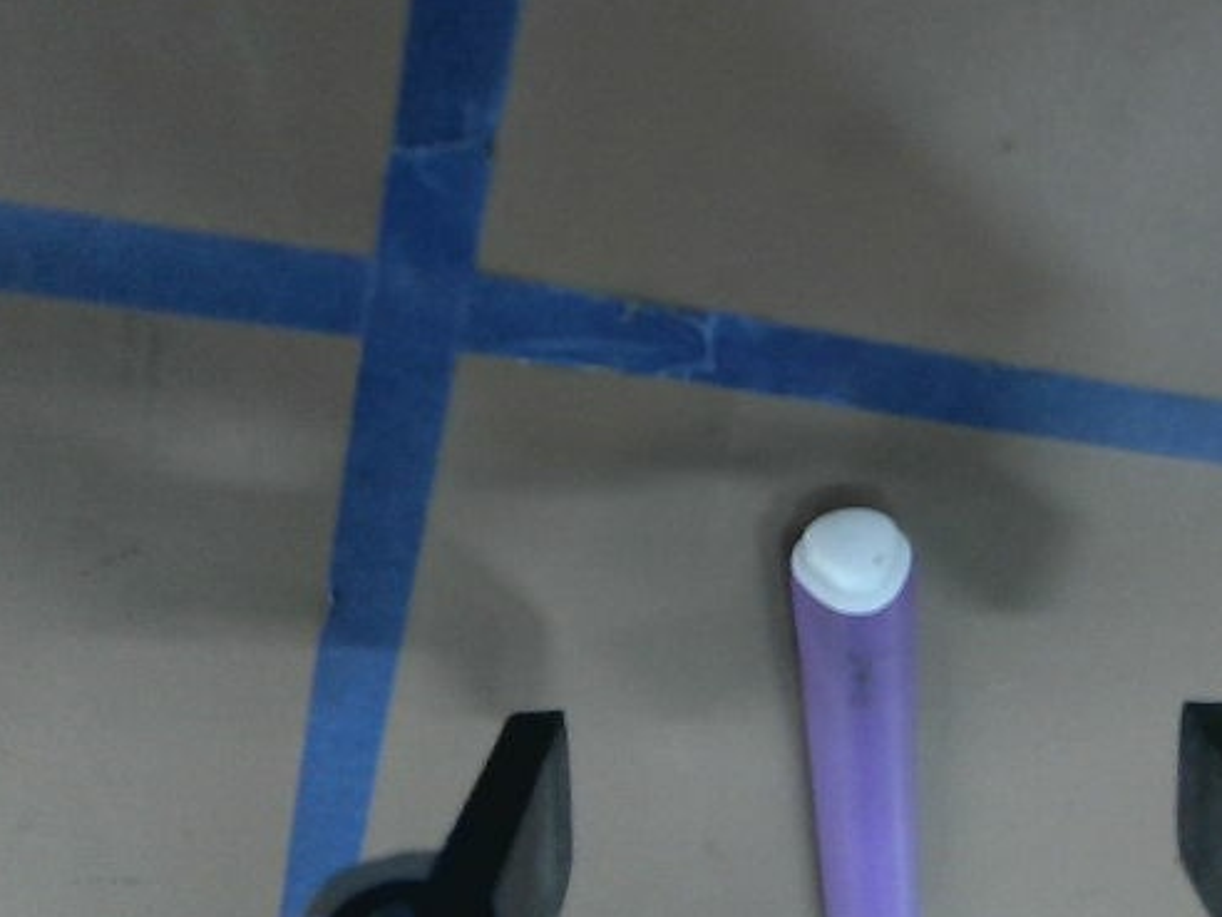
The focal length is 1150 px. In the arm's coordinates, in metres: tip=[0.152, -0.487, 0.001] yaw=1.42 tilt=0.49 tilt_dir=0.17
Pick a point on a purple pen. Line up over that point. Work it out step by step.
Purple pen: pixel (863, 726)
Spot straight below the gripper: (854, 696)
Error right in the image ~ 0.002 m
Error up in the image ~ -0.007 m
Image right, in the arm's axes = (cos(yaw), sin(yaw)) = (cos(1.42), sin(1.42)) = (0.150, 0.989)
Image up, in the arm's axes = (-sin(yaw), cos(yaw)) = (-0.989, 0.150)
Move = error right * image right + error up * image up = 0.002 * (0.150, 0.989) + (-0.007) * (-0.989, 0.150) = (0.007, 0.001) m
Goal = tip + move = (0.152, -0.487) + (0.007, 0.001) = (0.159, -0.486) m
Distance to move = sqrt(0.007**2 + 0.001**2) = 0.007 m
Lined up before moving (within 0.02 m)? 0.007 < 0.02, so yes
